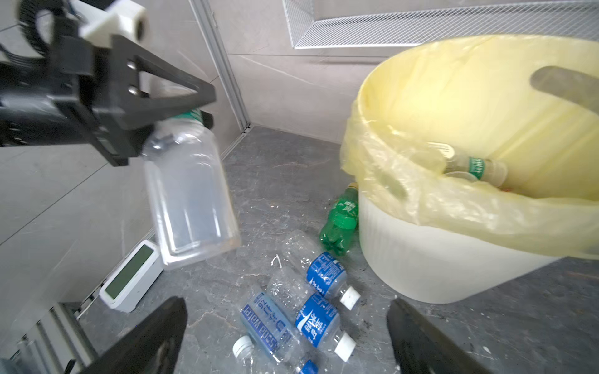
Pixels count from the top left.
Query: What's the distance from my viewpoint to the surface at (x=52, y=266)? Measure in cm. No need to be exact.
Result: It's about 49 cm away.
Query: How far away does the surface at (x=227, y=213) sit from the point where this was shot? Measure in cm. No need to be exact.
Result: 16 cm or so.
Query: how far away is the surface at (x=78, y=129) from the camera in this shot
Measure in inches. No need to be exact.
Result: It's 6 in away.
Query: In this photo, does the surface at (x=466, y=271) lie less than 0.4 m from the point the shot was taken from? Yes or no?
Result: yes
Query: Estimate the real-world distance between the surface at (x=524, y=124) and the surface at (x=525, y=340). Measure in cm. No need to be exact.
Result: It's about 29 cm.
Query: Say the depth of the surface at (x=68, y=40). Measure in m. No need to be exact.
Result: Somewhere near 0.14 m.
